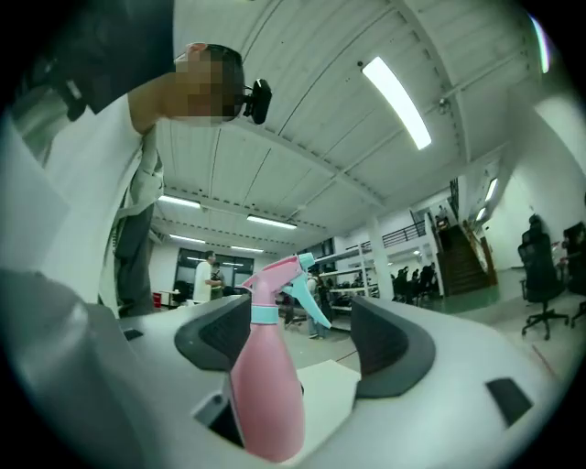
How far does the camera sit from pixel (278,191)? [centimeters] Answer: 255.2 cm.
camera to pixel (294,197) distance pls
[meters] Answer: 2.708 m.
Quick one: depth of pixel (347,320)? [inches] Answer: 103.8 in.
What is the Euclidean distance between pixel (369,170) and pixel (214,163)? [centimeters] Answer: 249.0 cm.
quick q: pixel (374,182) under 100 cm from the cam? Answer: No.
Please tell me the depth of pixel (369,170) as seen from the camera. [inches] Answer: 80.1 in.
